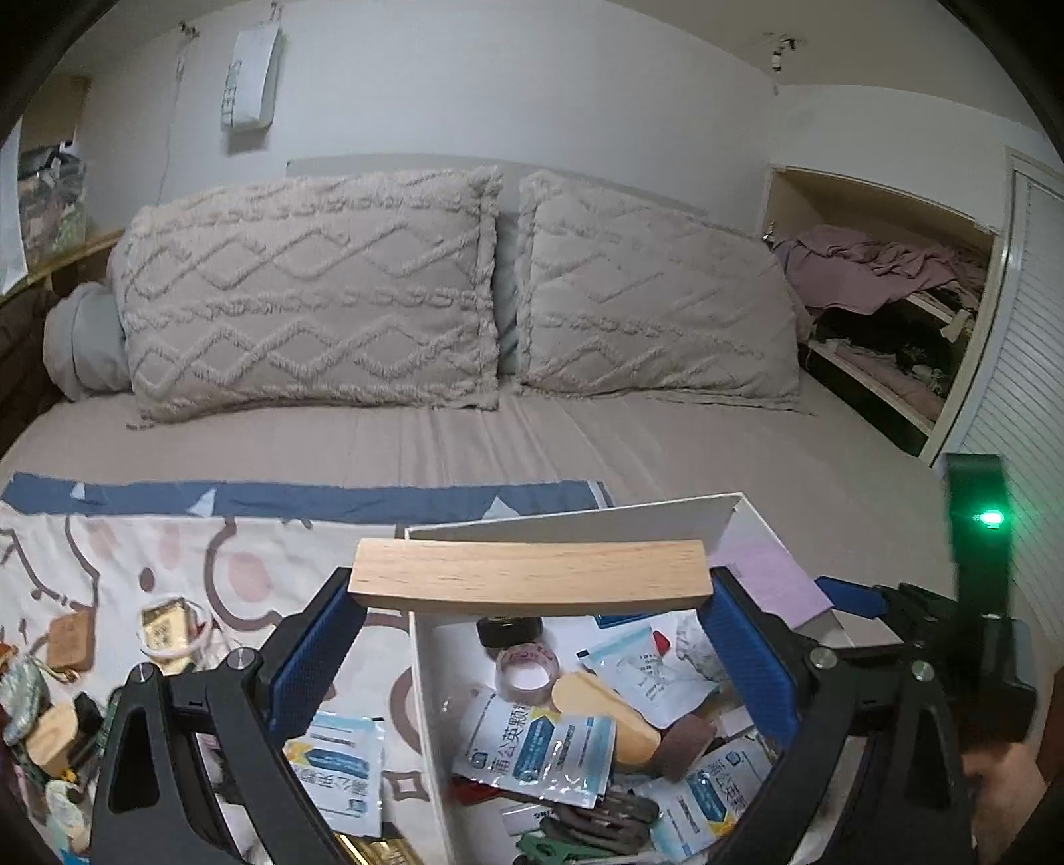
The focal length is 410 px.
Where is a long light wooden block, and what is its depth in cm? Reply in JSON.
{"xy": [471, 577], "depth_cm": 9.9}
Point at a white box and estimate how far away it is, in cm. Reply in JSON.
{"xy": [452, 659], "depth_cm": 28.0}
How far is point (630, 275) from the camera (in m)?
0.62
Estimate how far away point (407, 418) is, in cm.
57.6
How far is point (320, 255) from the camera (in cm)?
48.2
